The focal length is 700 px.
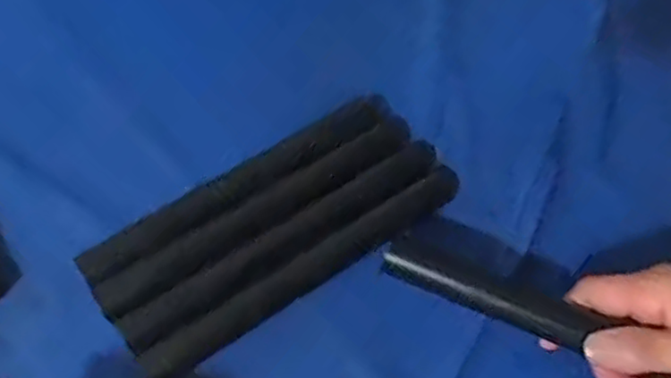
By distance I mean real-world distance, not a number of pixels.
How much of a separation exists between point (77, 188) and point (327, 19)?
0.250m

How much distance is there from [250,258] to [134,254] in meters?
0.071

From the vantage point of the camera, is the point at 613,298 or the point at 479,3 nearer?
the point at 613,298

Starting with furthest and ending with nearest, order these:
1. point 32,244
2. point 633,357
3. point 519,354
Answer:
point 32,244 → point 519,354 → point 633,357

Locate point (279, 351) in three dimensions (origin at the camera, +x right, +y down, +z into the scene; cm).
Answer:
(-3.3, 9.7, 41.4)

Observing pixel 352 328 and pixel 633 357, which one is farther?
pixel 352 328

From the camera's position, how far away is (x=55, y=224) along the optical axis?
468 millimetres

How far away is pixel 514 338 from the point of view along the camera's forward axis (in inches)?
16.22

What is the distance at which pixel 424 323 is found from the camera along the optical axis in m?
0.422

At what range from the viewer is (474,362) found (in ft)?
1.353

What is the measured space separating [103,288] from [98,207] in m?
0.076

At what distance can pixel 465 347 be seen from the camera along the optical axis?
416mm

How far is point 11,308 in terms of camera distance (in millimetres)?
440

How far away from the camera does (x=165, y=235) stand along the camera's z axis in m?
0.442

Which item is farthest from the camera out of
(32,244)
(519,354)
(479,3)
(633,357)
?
(479,3)

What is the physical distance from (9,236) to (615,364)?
38.2cm

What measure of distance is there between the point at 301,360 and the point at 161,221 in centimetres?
12.5

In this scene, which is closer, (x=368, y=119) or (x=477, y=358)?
(x=477, y=358)

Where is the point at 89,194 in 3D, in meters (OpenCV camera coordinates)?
(-0.170, 0.004, 0.480)

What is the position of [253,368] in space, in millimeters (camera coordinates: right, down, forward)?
(-48, 105, 408)

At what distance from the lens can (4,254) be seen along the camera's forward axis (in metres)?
0.455

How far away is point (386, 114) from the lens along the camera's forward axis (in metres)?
0.490

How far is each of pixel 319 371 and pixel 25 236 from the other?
8.55 inches
